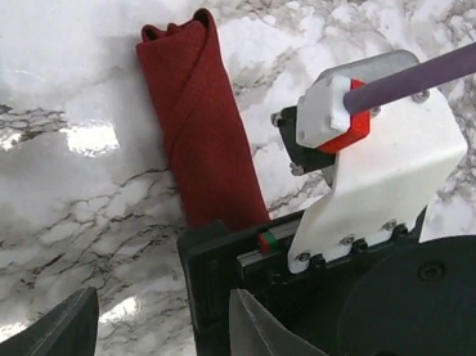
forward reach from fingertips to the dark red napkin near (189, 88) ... 168 mm.
